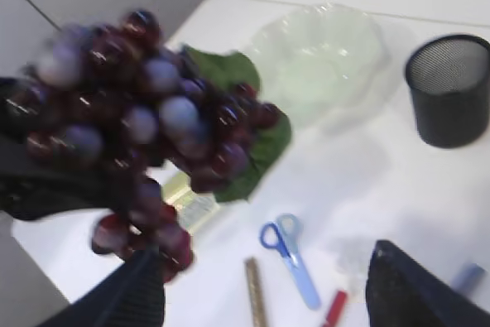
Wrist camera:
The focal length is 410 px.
How far does the grape at 141,123 sit to either side of the jaws? Answer: left by 5.9 centimetres
What distance along the pointing axis separates the jaws from the blue scissors at 285,229? Answer: around 32.7 centimetres
From the camera, how far is the grape at 141,123? Answer: around 20.5 centimetres
Where does the blue scissors at 285,229 sit, left or right, with respect to the gripper? Answer: right
